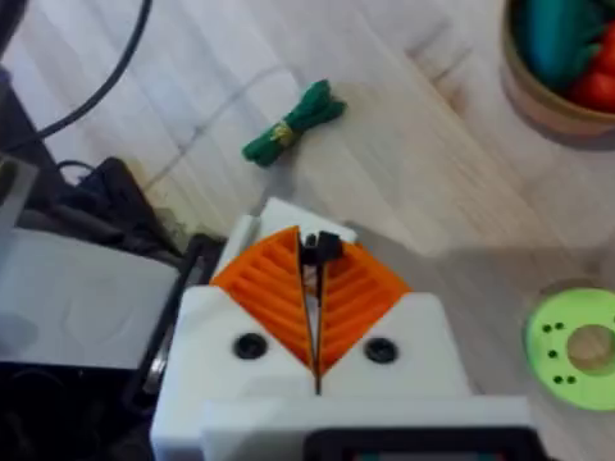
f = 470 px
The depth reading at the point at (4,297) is 19.0cm.
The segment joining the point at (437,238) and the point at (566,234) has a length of 9.9cm.
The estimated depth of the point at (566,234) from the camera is 37.1cm.
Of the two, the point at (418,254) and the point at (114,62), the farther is the point at (114,62).
